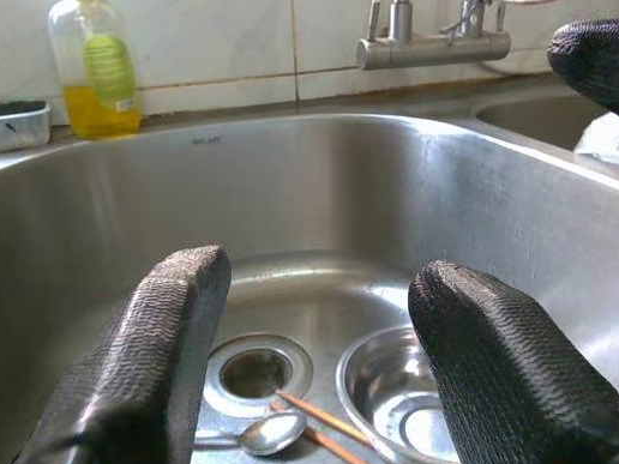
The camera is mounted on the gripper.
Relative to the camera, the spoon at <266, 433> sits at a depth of 15 in.
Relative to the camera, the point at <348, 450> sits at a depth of 15 in.
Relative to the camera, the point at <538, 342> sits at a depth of 3 in.
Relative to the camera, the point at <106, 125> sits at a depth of 18 in.
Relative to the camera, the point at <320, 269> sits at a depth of 22 in.
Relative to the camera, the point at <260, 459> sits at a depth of 15 in.
